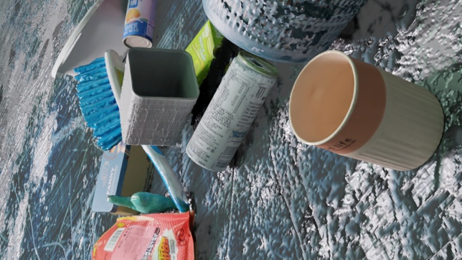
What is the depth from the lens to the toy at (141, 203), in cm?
94.2
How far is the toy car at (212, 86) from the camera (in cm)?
86.8
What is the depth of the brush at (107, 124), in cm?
97.1
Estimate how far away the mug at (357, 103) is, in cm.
58.1
